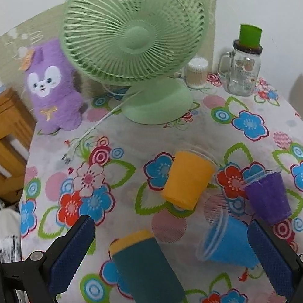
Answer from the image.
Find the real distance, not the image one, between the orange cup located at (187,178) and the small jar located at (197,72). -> Just about 0.303m.
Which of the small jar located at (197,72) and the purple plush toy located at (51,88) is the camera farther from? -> It's the small jar.
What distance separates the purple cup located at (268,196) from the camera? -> Estimated at 0.222m.
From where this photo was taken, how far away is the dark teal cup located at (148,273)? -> Roughly 0.191m from the viewpoint.
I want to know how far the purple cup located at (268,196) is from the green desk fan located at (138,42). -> It comes to 0.279m.
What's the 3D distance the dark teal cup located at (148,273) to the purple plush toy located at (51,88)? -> Looks like 0.401m.
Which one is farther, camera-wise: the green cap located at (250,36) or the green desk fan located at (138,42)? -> Probably the green cap.
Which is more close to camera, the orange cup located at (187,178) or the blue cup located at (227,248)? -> I'd say the blue cup.
